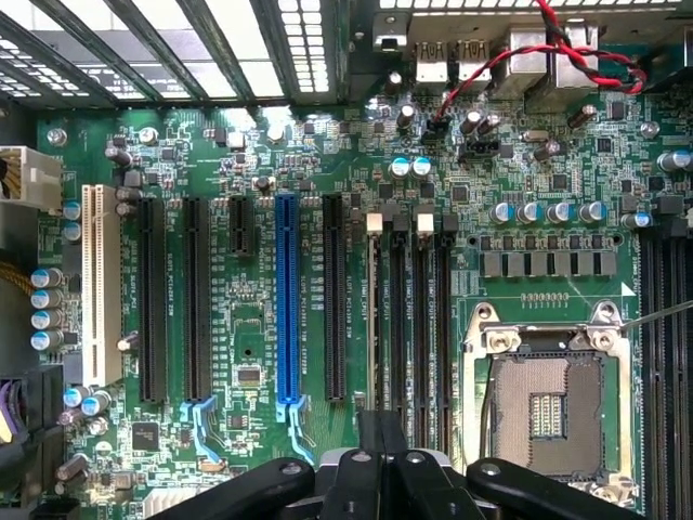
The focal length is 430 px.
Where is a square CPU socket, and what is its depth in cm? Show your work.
Location: (548, 407)
Edges: (491, 416), (600, 416)
Span in pixels = 600 − 491 = 109 px
Physical span ≈ 5.0 cm
Depth = focal length × physical span / span in pixels = 430 × 5.0 / 109 = 19.7 cm
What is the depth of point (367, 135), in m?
0.195
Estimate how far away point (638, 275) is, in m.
0.193
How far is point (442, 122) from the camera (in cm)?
17.8
